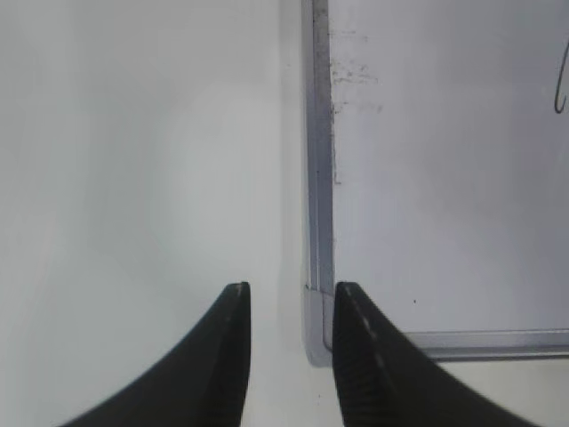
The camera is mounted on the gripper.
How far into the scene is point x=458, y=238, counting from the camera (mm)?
299
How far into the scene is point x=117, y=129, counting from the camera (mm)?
294
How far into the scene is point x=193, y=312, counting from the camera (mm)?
286
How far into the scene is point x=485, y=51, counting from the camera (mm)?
310
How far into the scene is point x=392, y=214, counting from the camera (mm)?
297
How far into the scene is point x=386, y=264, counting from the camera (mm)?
294
